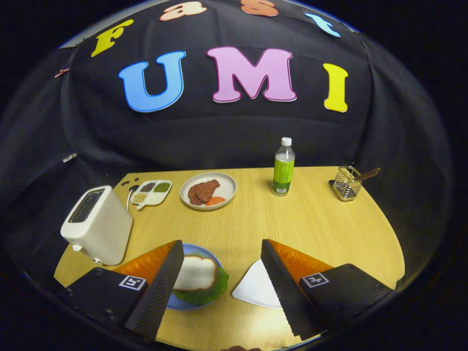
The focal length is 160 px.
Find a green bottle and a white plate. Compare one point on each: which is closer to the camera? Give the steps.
Green bottle: pixel (285, 156), depth ≈ 42.3 cm
White plate: pixel (226, 189), depth ≈ 56.6 cm
Comparison: 42.3 < 56.6
Closer to the camera: green bottle
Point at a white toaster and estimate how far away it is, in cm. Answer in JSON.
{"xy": [96, 225], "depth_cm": 26.5}
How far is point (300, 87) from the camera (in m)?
0.500
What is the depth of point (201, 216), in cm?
47.1
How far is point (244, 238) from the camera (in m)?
0.385
